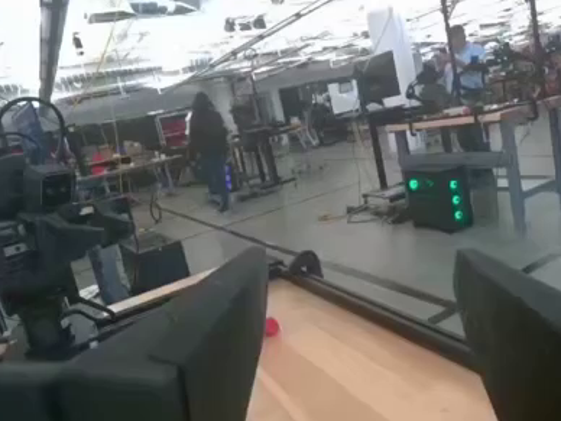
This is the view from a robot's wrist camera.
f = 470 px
Q: what depth is the point at [383, 5] at
Give it in feet. Number only.
A: 13.4
Q: What's the camera's distance to the point at [350, 223] (feet)? Number only.
A: 13.8
Q: nearer the camera? the point at [372, 194] or the point at [3, 165]
A: point at [3, 165]
Q: depth check: the point at [330, 136] vs the point at [308, 366], which is farther
A: point at [330, 136]
Q: Estimate how far the point at [498, 394] lies from the point at [330, 136] in the physical scene. Give it in feet. Number only.
A: 14.9
Q: What's the depth to the point at [498, 394] (feet)? Number only.
A: 0.3
Q: Distance, the point at [383, 5] to the point at [350, 223] (feet)? Number only.
A: 6.6
